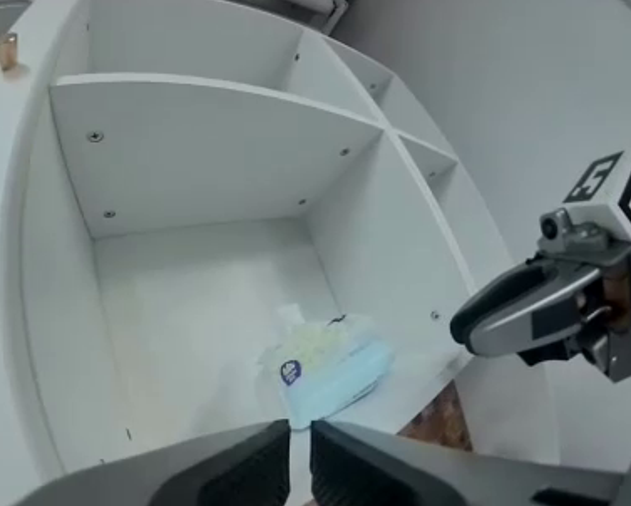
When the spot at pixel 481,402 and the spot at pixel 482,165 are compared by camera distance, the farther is the spot at pixel 482,165.
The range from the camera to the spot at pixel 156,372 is 276 millimeters.
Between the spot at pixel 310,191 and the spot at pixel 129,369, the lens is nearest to the spot at pixel 129,369.
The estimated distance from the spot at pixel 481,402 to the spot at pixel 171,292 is 767 millimeters.
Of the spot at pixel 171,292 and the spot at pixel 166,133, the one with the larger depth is the spot at pixel 171,292.
